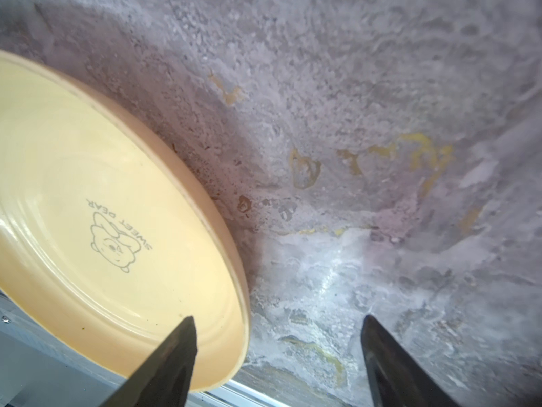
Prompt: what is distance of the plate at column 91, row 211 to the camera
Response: The plate at column 91, row 211 sits about 14.1 centimeters away.

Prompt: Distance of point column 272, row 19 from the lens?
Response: Close to 7.5 centimeters.

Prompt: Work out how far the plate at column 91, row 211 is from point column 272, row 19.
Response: Looks like 14.1 centimeters.

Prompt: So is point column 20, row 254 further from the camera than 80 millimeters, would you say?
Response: Yep

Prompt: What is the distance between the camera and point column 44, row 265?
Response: Maybe 18.0 centimeters.

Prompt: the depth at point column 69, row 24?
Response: It's roughly 9.6 centimeters from the lens.

